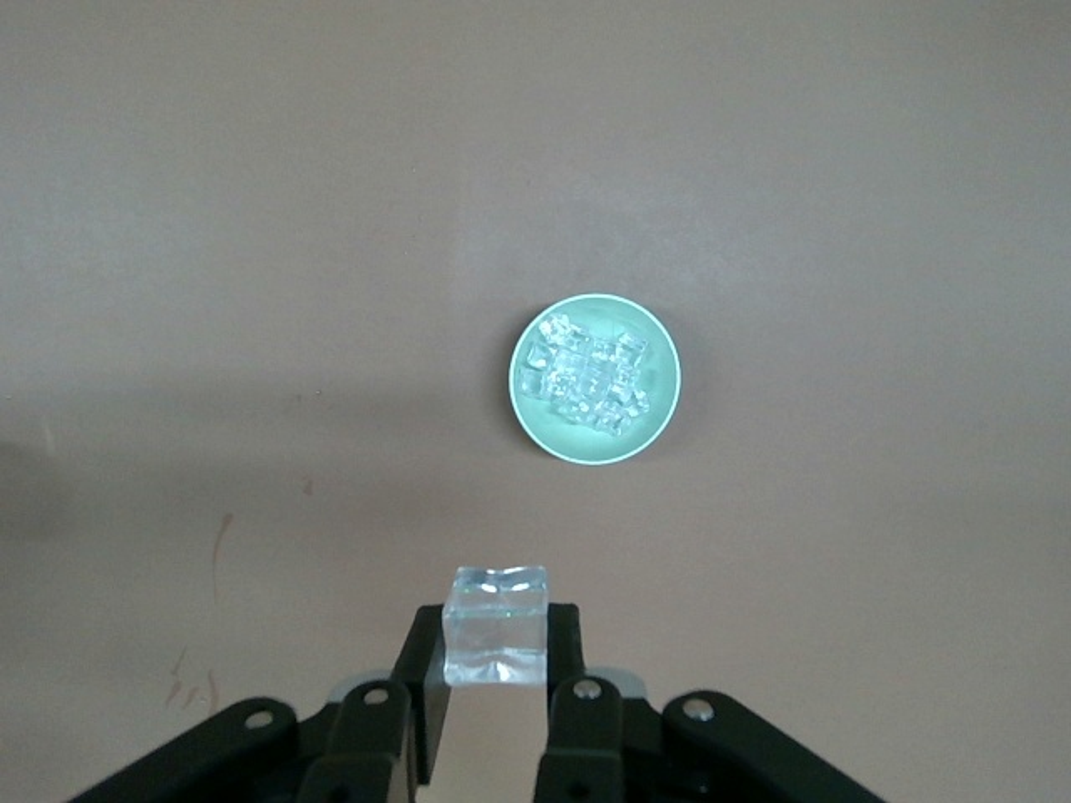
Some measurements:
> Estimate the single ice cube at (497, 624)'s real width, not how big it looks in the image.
24 millimeters
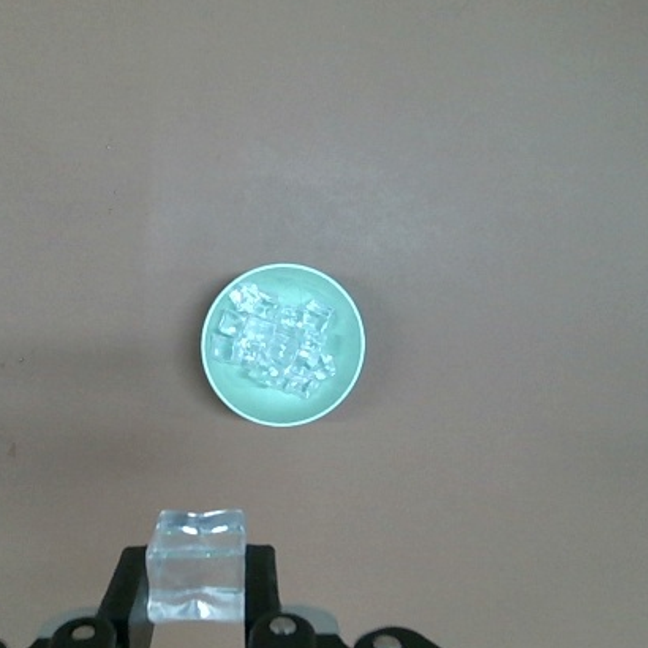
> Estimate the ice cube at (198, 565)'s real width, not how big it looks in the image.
23 millimeters
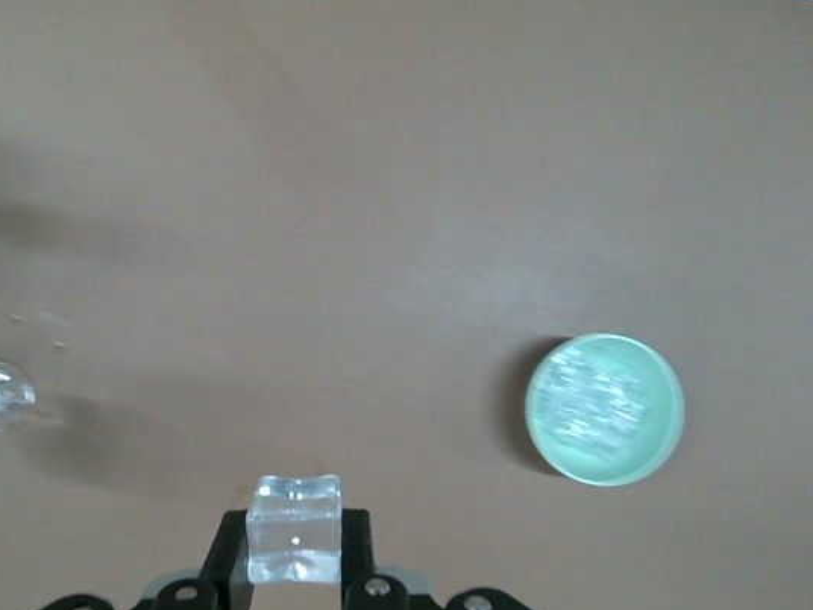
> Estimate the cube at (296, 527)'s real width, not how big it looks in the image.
24 millimeters
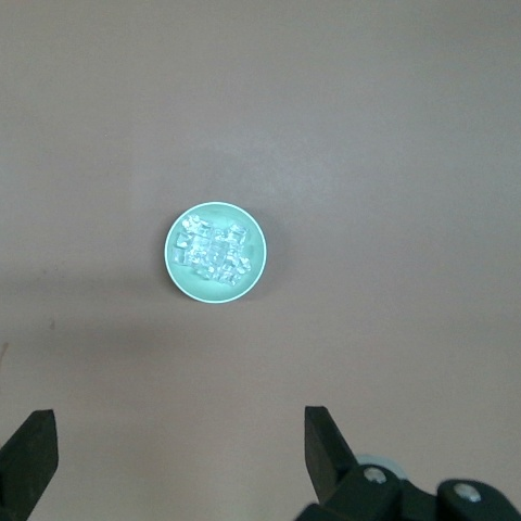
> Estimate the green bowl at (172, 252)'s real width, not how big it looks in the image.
138 millimeters
